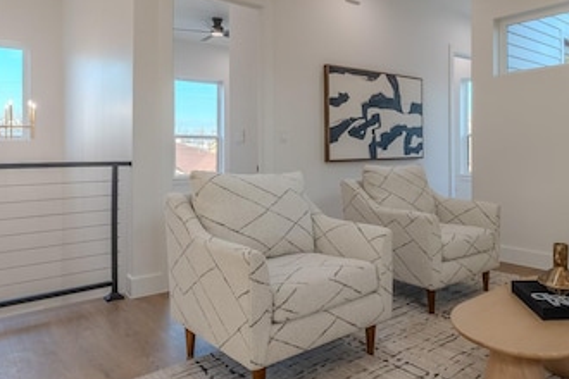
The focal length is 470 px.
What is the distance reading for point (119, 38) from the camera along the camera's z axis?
152 inches

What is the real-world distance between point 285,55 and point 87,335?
254 centimetres

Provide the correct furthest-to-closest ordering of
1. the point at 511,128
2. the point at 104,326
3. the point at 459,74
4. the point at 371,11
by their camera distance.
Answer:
the point at 459,74
the point at 371,11
the point at 511,128
the point at 104,326

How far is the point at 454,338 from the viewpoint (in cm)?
244

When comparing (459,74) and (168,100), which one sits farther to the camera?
(459,74)

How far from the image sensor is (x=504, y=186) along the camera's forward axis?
12.5 ft

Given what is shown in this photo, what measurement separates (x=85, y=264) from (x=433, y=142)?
3668mm

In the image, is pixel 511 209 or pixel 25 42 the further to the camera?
pixel 25 42

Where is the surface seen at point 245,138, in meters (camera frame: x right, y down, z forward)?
(-0.33, -0.50, 4.62)

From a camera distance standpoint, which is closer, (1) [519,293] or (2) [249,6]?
(1) [519,293]

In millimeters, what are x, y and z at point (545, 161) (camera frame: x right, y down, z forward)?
(2138, -226, 3475)

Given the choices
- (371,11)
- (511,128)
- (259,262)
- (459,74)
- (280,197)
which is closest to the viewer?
(259,262)

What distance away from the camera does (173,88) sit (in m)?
3.64

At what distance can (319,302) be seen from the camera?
210 cm

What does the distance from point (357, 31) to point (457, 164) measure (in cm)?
214

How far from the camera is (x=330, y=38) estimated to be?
14.4 feet

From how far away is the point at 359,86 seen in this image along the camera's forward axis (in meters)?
4.53

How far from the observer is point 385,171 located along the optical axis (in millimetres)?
3522

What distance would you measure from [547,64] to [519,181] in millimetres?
1018

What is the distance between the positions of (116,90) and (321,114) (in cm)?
168

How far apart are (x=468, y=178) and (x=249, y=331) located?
14.6 ft

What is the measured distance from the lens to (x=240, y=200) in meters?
2.52

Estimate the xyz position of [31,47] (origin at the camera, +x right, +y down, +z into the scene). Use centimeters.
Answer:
(-281, -167, 598)
